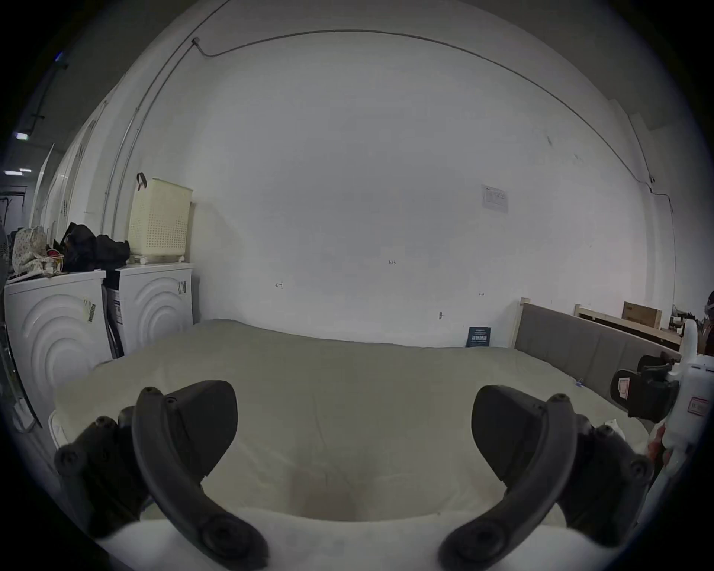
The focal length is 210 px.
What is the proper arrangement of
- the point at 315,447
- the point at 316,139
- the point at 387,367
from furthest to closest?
the point at 316,139
the point at 387,367
the point at 315,447

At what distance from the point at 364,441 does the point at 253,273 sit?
109.0 cm

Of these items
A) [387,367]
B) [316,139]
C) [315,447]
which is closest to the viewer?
[315,447]

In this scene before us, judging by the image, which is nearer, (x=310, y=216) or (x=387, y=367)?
(x=387, y=367)

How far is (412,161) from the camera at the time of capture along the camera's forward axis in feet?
3.624

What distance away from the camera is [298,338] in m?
1.089

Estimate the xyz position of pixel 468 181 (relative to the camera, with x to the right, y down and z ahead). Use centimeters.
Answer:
(70.2, -66.6, 111.6)

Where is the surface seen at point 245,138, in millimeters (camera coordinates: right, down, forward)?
(-764, -1009, 1074)

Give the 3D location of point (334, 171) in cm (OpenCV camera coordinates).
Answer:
(-13.5, -67.3, 111.1)

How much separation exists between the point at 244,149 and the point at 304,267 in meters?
0.933

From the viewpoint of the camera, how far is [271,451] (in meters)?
0.350

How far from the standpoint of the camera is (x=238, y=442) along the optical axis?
34.5 centimetres

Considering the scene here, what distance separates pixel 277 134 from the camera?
42.32 inches

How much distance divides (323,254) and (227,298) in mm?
698

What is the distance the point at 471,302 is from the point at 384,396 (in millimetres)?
877

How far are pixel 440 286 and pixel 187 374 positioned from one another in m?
1.297

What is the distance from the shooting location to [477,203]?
113.2 centimetres

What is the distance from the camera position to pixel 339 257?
3.829ft

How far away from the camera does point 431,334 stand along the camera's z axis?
1212 mm

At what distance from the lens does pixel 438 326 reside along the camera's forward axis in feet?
3.965

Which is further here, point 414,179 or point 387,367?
point 414,179

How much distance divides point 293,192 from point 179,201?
77.0cm
